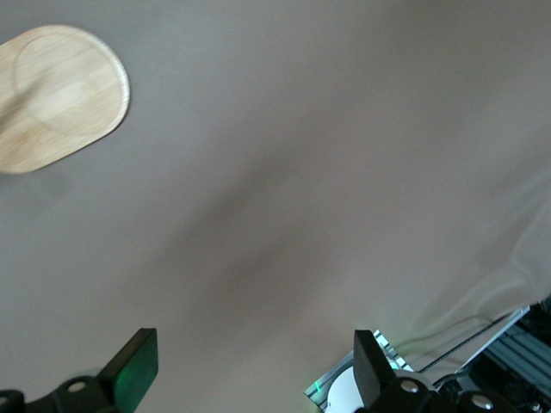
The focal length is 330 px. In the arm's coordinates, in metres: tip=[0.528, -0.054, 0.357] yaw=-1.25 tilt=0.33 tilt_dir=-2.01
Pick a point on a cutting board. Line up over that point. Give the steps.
Cutting board: at (64, 82)
Going straight down, the gripper lands at: (211, 179)
Offset right in the picture ≈ -0.172 m
Offset up in the picture ≈ 0.138 m
Picture right, in the arm's axes = (cos(yaw), sin(yaw)) = (cos(-1.25), sin(-1.25)) = (0.315, -0.949)
Picture up, in the arm's axes = (-sin(yaw), cos(yaw)) = (0.949, 0.315)
Move = offset right · picture right + offset up · picture up = -0.172 · (0.315, -0.949) + 0.138 · (0.949, 0.315) = (0.077, 0.207) m
New position = tip + move = (0.528, -0.054) + (0.077, 0.207) = (0.605, 0.153) m
Distance to move = √(0.077² + 0.207²) = 0.221 m
Lined up before the move (within 0.02 m)? 0.221 ≥ 0.02, so no
